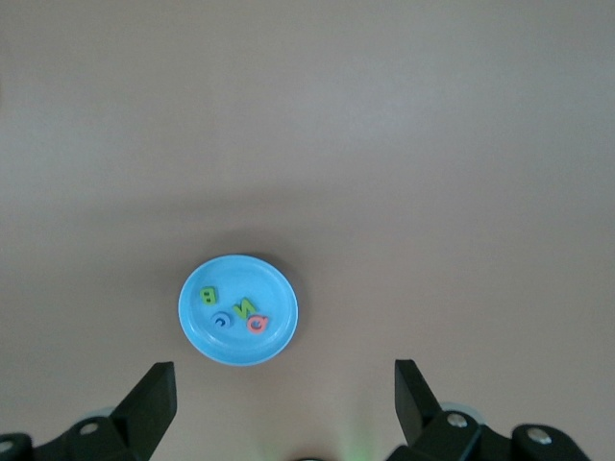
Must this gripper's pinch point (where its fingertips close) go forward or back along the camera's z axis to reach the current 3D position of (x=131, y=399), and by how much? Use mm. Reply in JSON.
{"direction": "back", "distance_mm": 45}

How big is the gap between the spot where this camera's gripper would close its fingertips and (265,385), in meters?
0.56

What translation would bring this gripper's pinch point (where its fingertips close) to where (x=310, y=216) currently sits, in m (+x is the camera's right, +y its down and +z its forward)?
(0.012, -0.085, 0.442)

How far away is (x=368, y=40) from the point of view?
54.6cm

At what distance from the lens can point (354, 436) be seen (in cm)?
69.9

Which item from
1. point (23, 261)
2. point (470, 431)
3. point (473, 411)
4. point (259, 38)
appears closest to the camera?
point (470, 431)

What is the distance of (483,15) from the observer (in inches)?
21.12

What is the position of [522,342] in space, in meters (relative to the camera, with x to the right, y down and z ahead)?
(0.376, 0.195, 0.652)

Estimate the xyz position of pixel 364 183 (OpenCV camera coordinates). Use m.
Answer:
(0.087, -0.077, 0.593)

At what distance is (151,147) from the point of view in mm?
583

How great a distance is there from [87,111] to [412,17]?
51.2cm

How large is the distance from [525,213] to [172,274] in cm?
59.3

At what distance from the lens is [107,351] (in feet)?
2.17

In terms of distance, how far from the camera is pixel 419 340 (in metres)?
0.65

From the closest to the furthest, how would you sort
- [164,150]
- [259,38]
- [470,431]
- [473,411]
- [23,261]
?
[470,431] → [259,38] → [164,150] → [23,261] → [473,411]

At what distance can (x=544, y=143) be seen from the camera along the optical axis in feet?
1.89

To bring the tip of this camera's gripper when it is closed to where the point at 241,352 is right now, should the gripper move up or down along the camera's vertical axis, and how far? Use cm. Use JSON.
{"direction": "down", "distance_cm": 15.1}

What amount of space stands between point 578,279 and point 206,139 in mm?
658

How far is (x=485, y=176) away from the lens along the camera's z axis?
1.930ft

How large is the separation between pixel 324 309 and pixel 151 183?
13.92 inches

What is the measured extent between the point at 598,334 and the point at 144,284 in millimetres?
795

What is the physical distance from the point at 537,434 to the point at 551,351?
692 millimetres

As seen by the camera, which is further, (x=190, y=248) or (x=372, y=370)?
(x=372, y=370)

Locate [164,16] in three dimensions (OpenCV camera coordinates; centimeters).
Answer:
(-21.3, -31.7, 54.1)

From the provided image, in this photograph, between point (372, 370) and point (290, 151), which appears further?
point (372, 370)

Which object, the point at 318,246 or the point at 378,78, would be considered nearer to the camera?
the point at 378,78

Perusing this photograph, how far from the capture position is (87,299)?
2.101 ft
